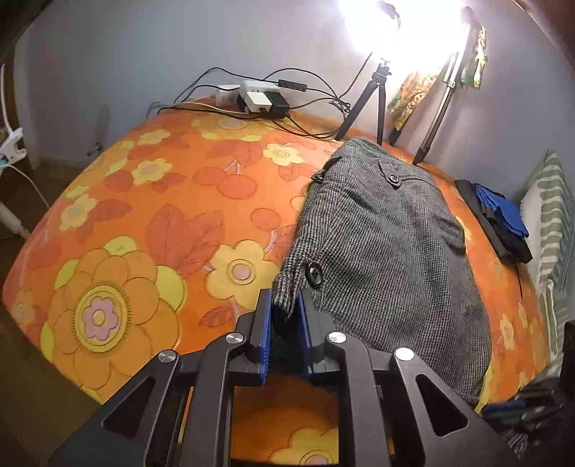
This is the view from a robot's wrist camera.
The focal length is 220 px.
**How much distance lies between the orange flowered bed cover at column 144, row 216 and the black button at column 314, row 275, point to point? Use millimetres. Write numbers in words.**
one hundred ninety-three millimetres

**Tell me the distance from the viewpoint to the orange flowered bed cover at column 144, row 216. Use millimetres. Write numbers in words.**
two hundred nine millimetres

**Camera-to-point column 104, row 207 range? Use millimetres. Write numbers in words.**
two hundred three millimetres

